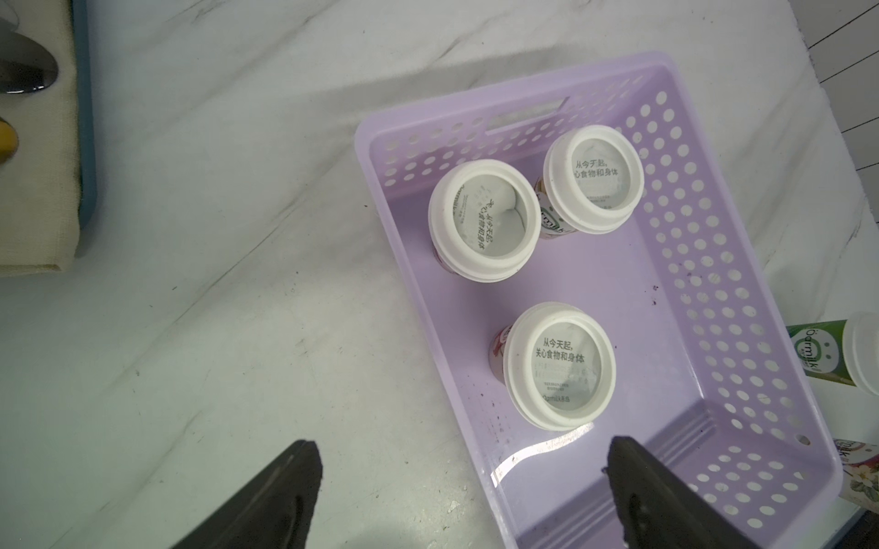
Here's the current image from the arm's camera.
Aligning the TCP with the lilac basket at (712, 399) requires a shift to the right.
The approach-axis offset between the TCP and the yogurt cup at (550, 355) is 8.3cm.
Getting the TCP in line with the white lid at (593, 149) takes 9.4cm to the right and 6.5cm up.
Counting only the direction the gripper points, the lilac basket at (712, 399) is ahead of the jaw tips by 15.4cm.
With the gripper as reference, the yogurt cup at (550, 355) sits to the right.
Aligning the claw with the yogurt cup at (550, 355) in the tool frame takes 5.9cm to the right and 3.6cm down.
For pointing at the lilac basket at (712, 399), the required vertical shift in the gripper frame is down.
